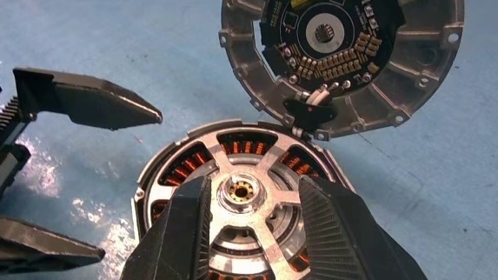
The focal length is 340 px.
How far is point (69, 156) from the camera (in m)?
0.213
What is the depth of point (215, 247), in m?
0.136
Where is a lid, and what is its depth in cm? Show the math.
Location: (350, 22)
Endpoints: (220, 39), (461, 39)
Span in the image = 461 - 220 = 241 px
Physical span ≈ 9.3 cm
Distance = focal length × physical span / span in the image = 340 × 9.3 / 241 = 13.1 cm
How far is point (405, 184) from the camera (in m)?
0.181
